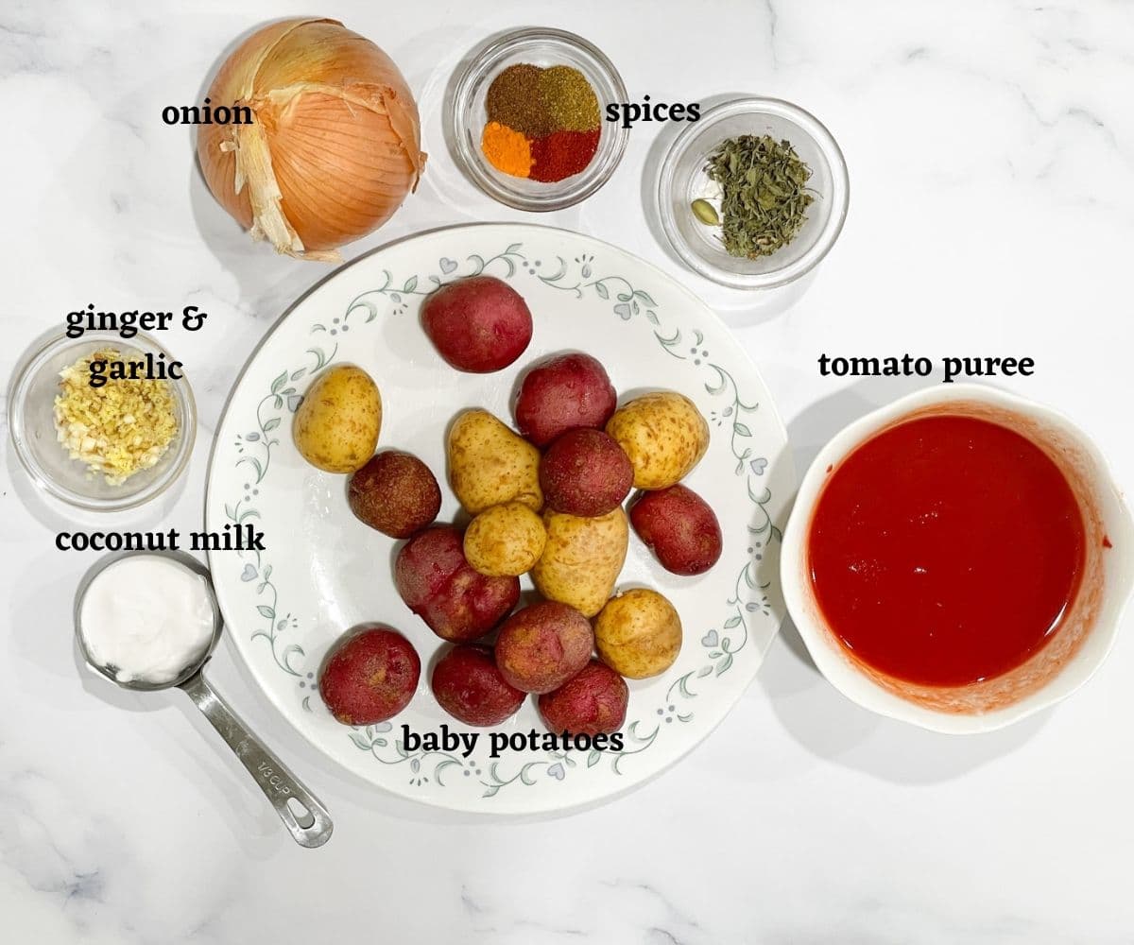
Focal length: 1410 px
Distance of the pile of potatoes from the lens?
58.6 centimetres.
Report the point-to-point distance between the small glass bowl at <696, 186> and the minced garlic at <113, 420>.
28.1 centimetres.
Need depth of the minced garlic from the camera.
62.4 centimetres.
Please compute the straight-line distance between the metal measuring cup at <220, 713> and the onion at <311, 137>.
26.0 centimetres.
What distance is the small glass bowl at <696, 186> from the camera at?
63.8 centimetres.
What depth does the camera see the metal measuring cup at?
63.7 centimetres.
Is the onion at less than 100 centimetres from the camera? (yes/no)
Yes.
